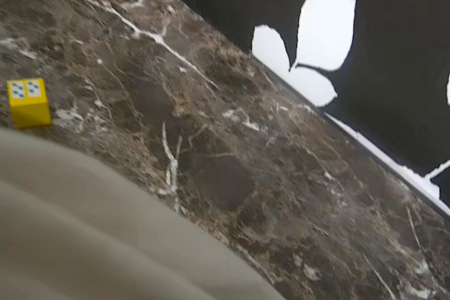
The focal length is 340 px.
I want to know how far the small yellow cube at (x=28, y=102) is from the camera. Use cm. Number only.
29.4
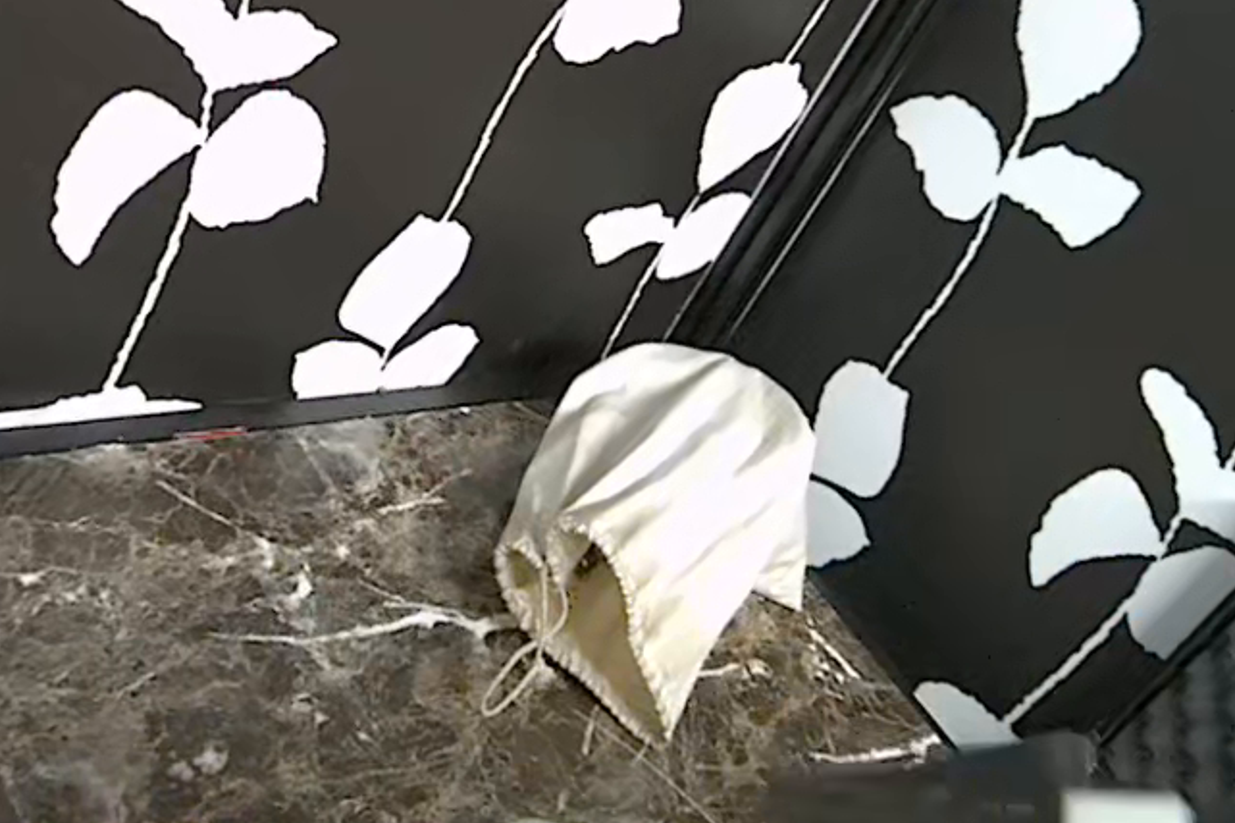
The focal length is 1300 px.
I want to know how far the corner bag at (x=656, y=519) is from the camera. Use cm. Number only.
69.6
